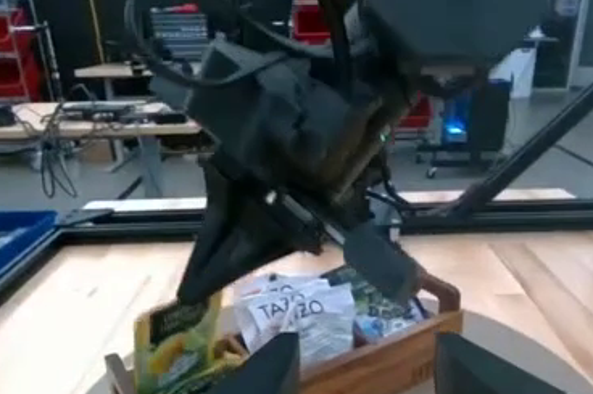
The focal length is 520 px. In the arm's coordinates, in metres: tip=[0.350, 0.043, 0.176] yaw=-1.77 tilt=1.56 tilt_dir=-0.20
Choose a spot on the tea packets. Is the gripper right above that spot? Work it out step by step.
Tea packets: pixel (284, 316)
Where the gripper would land: below the image
Offset right in the image: about -0.039 m
Offset up in the image: about 0.214 m
Image right, in the arm's axes = (cos(yaw), sin(yaw)) = (cos(-1.77), sin(-1.77)) = (-0.198, -0.980)
Image up, in the arm's axes = (-sin(yaw), cos(yaw)) = (0.980, -0.198)
Move = offset right * image right + offset up * image up = -0.039 * (-0.198, -0.980) + 0.214 * (0.980, -0.198) = (0.217, -0.004) m
New position = tip + move = (0.350, 0.043) + (0.217, -0.004) = (0.567, 0.039) m
Distance to move = sqrt(0.217^2 + (-0.004)^2) = 0.217 m
Lined up (within 0.02 m)? 0.217 >= 0.02, so no
